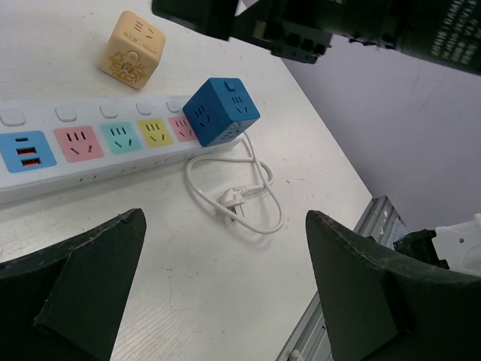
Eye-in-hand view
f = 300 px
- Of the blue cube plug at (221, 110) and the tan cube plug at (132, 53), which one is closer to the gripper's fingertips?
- The blue cube plug.
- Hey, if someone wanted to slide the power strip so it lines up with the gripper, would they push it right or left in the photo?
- Right.
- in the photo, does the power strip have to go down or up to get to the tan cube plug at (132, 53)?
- Up.
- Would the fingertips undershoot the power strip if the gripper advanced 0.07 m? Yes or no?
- Yes.
